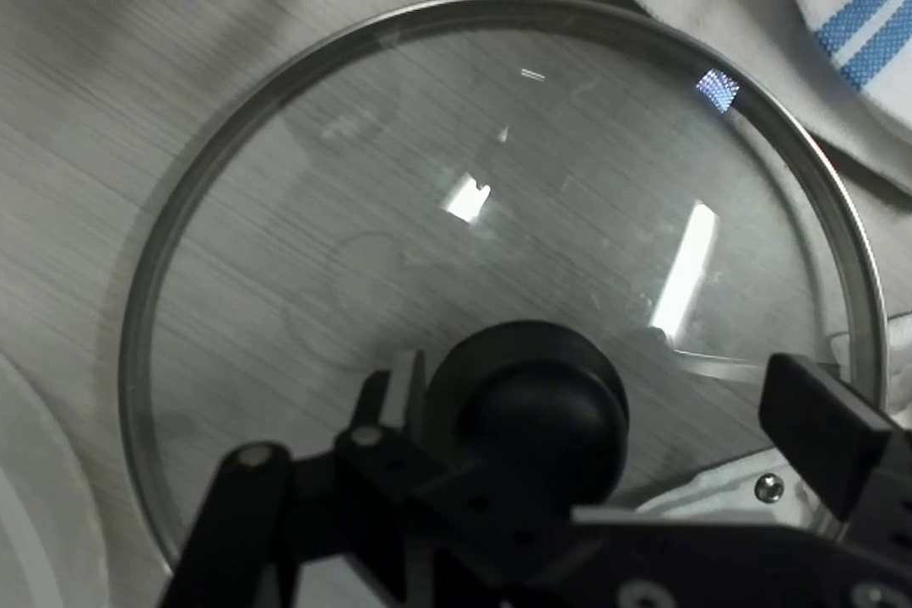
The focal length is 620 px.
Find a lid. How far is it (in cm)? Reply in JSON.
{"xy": [506, 161], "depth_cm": 20.0}
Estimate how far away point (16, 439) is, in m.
0.168
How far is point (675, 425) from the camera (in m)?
0.215
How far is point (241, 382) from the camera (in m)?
0.203
